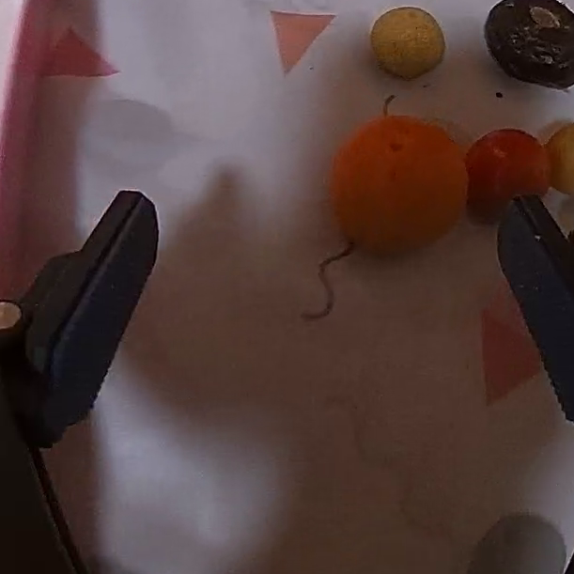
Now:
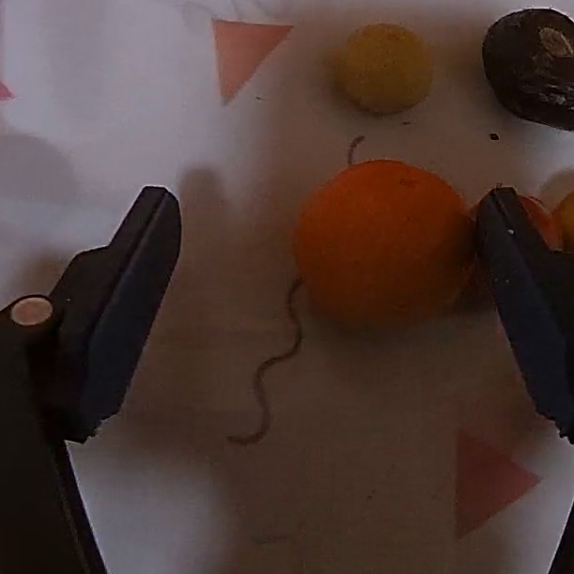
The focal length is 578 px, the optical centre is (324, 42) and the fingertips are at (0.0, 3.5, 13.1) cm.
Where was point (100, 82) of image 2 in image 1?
[187, 60]
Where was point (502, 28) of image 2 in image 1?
[500, 9]
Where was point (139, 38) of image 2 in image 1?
[215, 27]
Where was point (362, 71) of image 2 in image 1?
[388, 44]
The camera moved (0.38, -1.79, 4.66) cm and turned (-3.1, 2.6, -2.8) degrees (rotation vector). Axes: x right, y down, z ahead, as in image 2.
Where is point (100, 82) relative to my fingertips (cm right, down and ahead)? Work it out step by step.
Same point in image 1: (187, 60)
Lens distortion: large, but it mostly cancels out here
Without the rotation = (187, 60) rotated by (3.1, -2.6, 2.8) degrees = (159, 21)
Disparity in y = 21 - 82 = -61 px
Pixels from centre = 21 - 42 = -21 px
Depth = (focal length * move down - pixels from centre * move ahead) / disparity = (578 * (-1.79) - (-21) * 4.66) / (-61) = (-1034.62 - (-97.86)) / (-61) = -936.76 / (-61) = 15.4 cm
Right of the camera: about -6.3 cm
Down from the camera: about 1.1 cm
Offset = (right, down, depth) - fingertips = (-6.3, 1.1, 15.4) - (0.0, 3.5, 13.1) = (-6.3, -2.4, 2.3) cm
Between the fingers? no
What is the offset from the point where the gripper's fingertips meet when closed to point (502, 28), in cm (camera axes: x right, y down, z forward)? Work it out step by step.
Same point in image 1: (500, 9)
Lens distortion: small
Without the rotation = (500, 9) rotated by (3.1, -2.6, 2.8) degrees = (475, -14)
Disparity in y = -14 - 28 = -42 px
Pixels from centre = -14 - 42 = -56 px
Depth = (focal length * move down - pixels from centre * move ahead) / disparity = (578 * (-1.79) - (-56) * 4.66) / (-42) = (-1034.62 - (-260.96)) / (-42) = -773.66 / (-42) = 18.4 cm
Right of the camera: about 5.8 cm
Down from the camera: about -0.5 cm
Offset = (right, down, depth) - fingertips = (5.8, -0.5, 18.4) - (0.0, 3.5, 13.1) = (5.8, -4.0, 5.3) cm
Between the fingers? no
